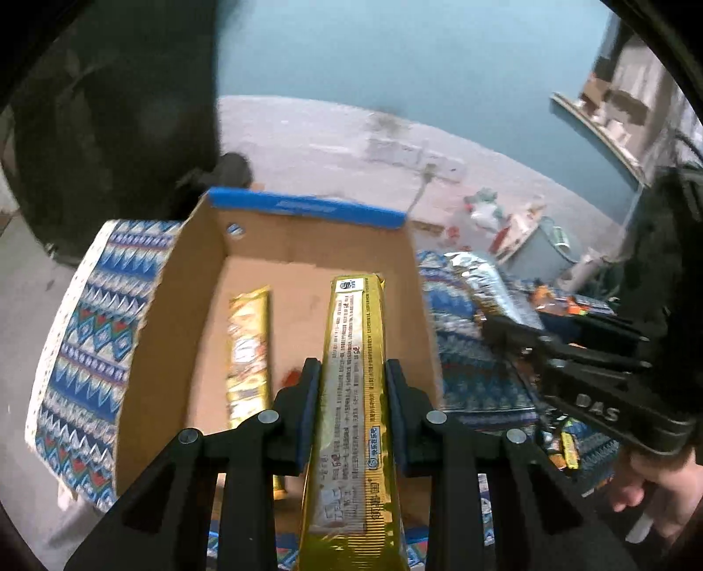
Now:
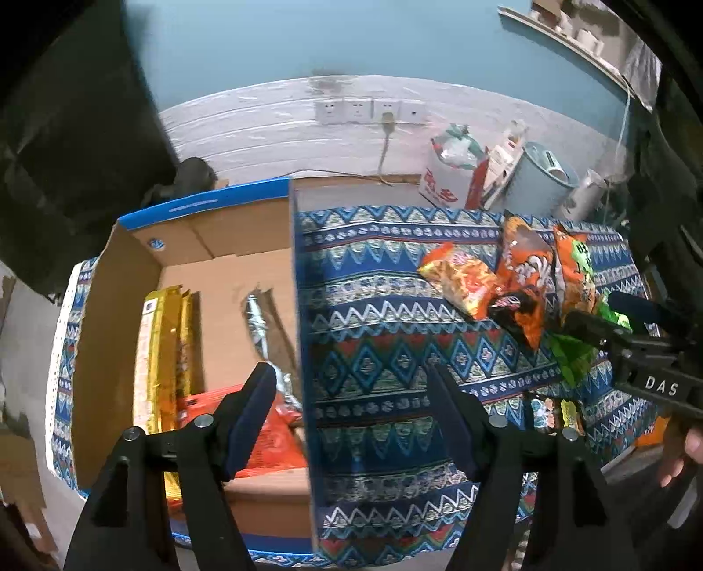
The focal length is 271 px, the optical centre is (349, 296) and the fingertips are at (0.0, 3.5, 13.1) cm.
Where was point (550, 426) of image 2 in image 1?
[556, 449]
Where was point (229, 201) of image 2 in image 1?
[344, 216]
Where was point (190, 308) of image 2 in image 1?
[264, 308]
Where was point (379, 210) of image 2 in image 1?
[444, 258]
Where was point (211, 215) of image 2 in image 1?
[312, 222]
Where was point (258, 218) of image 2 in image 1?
[357, 239]
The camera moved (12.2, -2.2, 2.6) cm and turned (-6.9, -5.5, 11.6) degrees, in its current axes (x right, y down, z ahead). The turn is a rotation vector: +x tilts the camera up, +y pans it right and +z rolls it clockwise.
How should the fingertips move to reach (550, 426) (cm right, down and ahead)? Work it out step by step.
Match in image 1: (556, 449)
Lens distortion: too large to triangulate
Estimated depth ≈ 20.6 cm
Right of the camera ≈ 21.7 cm
Down from the camera ≈ 14.0 cm
Offset = (right, down, depth) - fingertips = (21.7, 14.0, 20.6) - (0.0, 3.5, 13.1) = (21.7, 10.5, 7.5) cm
Is that point where the fingertips would close? no
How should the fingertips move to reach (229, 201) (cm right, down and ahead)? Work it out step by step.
Match in image 1: (344, 216)
Lens distortion: too large to triangulate
Estimated depth ≈ 24.5 cm
Right of the camera ≈ -12.3 cm
Down from the camera ≈ -9.7 cm
Offset = (right, down, depth) - fingertips = (-12.3, -9.7, 24.5) - (0.0, 3.5, 13.1) = (-12.3, -13.2, 11.4) cm
Is that point where the fingertips would close? no
